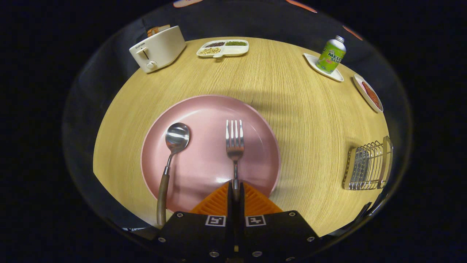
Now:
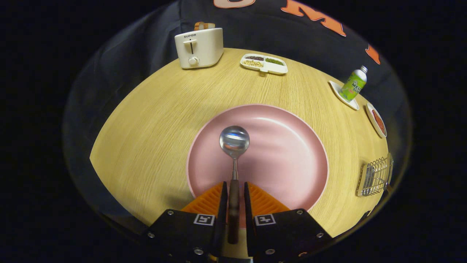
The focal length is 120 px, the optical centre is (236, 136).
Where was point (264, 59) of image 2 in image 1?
[224, 43]
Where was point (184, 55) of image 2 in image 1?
[142, 62]
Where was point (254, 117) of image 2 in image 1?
[197, 110]
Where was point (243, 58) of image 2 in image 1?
[202, 48]
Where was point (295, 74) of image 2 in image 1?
[259, 52]
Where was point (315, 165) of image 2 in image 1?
[270, 155]
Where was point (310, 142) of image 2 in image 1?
[262, 128]
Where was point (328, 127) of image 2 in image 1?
[297, 105]
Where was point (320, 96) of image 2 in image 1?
[288, 70]
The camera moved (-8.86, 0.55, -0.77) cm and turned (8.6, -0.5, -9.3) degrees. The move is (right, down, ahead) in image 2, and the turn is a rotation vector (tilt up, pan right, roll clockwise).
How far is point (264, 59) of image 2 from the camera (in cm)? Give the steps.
In image 1: (224, 43)
Lens distortion: too large to triangulate
Depth ≈ 34.7 cm
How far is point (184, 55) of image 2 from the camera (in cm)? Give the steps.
In image 1: (142, 62)
Lens distortion: too large to triangulate
Depth ≈ 24.5 cm
